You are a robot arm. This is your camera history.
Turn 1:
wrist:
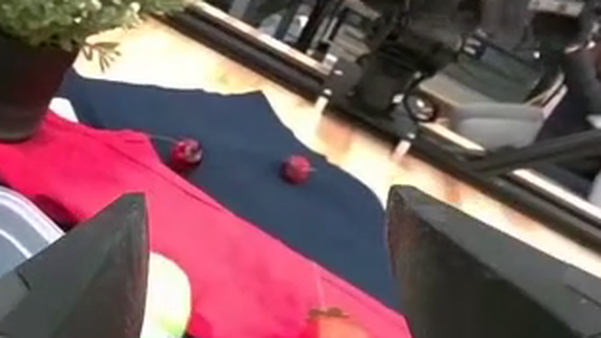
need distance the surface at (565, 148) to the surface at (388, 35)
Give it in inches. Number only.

9.1

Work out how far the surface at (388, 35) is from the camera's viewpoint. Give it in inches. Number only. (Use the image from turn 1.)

27.7

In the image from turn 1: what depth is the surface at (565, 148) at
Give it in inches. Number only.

29.0

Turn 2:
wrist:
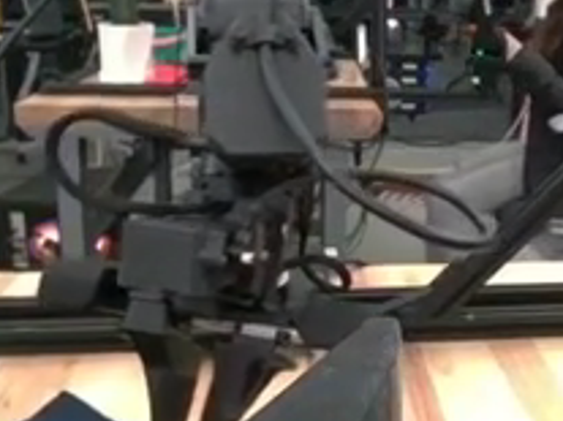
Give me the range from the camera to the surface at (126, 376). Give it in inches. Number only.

25.2

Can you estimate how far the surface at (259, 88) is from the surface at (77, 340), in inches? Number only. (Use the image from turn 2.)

13.3

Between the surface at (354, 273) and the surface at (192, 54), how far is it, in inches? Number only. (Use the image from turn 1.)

13.7

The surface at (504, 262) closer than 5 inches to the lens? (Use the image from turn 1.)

yes

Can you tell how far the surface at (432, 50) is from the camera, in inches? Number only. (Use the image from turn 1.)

27.8

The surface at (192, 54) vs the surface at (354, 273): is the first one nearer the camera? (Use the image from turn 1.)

no

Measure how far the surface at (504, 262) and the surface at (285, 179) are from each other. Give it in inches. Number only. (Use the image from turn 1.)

17.7

